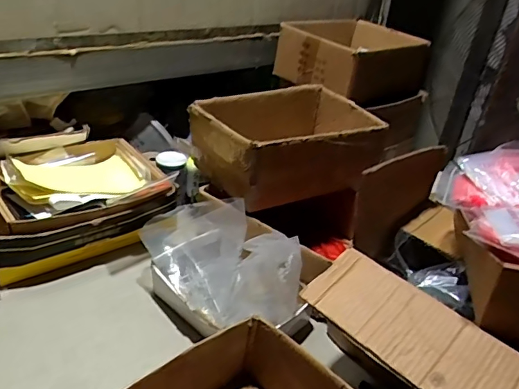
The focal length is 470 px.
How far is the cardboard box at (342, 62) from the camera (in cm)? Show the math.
Edge pixels: (279, 37), (422, 80)
Actual size: about 37.2 cm
Size in the image = sqrt((422 - 279)^2 + (80 - 37)^2) = 149 px
Depth = focal length * actual size / size in the image = 470 * 37.2 / 149 = 117.3 cm
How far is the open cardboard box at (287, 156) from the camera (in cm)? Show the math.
Edge pixels: (196, 158), (388, 131)
Actual size: about 40.0 cm
Size in the image = sqrt((388 - 196)^2 + (158 - 131)^2) = 194 px
Depth = focal length * actual size / size in the image = 470 * 40.0 / 194 = 96.9 cm
